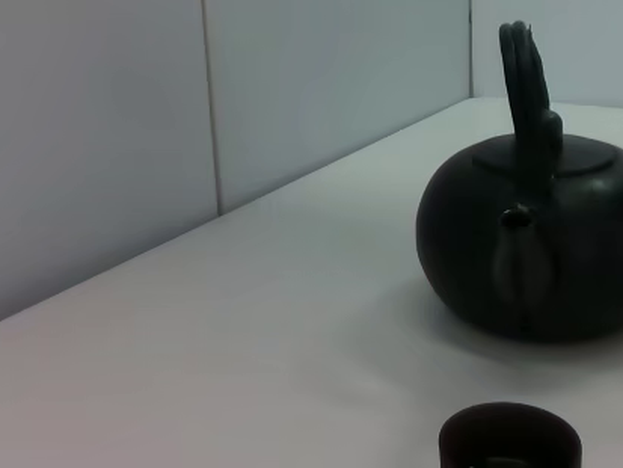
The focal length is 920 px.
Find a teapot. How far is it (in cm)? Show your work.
Position in the image: (546, 249)
Endpoints: (434, 291), (604, 143)
Size in pixels = √((604 − 434)² + (291 − 143)²) = 225 px
Physical size ≈ 11.6 cm
Distance = focal length × physical size / size in pixels = 920 × 11.6 / 225 = 47.4 cm
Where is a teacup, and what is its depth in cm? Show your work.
Position in the image: (509, 441)
Endpoints: (439, 434), (578, 434)
Size in pixels = 578 − 439 = 139 px
Physical size ≈ 5.0 cm
Distance = focal length × physical size / size in pixels = 920 × 5.0 / 139 = 33.1 cm
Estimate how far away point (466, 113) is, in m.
0.930
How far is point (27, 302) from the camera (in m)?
0.539
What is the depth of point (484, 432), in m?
0.354
